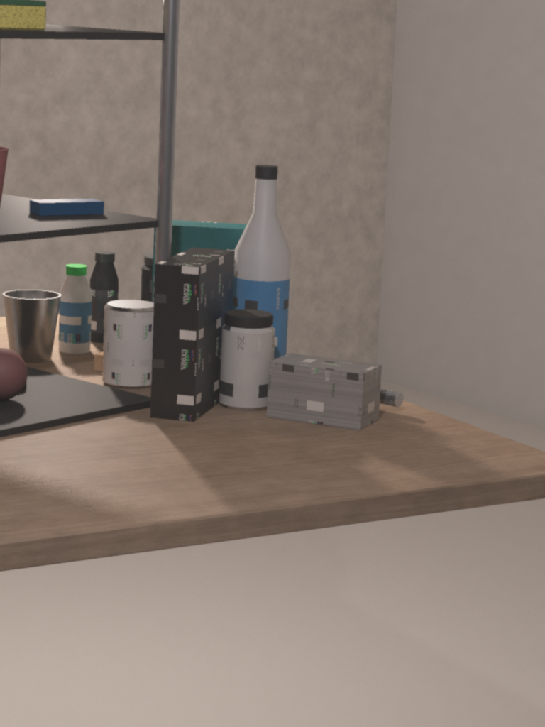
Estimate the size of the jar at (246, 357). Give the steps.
Physical size ≈ 13.1 cm
Opposite edges: (244, 410), (249, 309)
Apparent size = sqrt((249 - 244)^2 + (410 - 309)^2) = 101 px
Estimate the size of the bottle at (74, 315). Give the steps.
Physical size ≈ 13.0 cm
Opposite edges: (74, 353), (76, 264)
Apparent size = sqrt((76 - 74)^2 + (353 - 264)^2) = 89 px
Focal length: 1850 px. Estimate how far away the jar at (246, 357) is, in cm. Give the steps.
Distance from the camera = focal length * physical size / apparent size = 1850 * 13.1 / 101 = 240.0 cm
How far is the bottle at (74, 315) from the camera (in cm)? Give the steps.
Distance from the camera = focal length * physical size / apparent size = 1850 * 13.0 / 89 = 270.2 cm
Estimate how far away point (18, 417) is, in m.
2.255
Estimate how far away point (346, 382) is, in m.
2.303
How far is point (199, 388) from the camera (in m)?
2.320
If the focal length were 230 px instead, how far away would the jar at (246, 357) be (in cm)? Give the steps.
Distance from the camera = focal length * physical size / apparent size = 230 * 13.1 / 101 = 29.8 cm
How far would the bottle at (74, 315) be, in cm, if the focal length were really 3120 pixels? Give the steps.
Distance from the camera = focal length * physical size / apparent size = 3120 * 13.0 / 89 = 455.7 cm
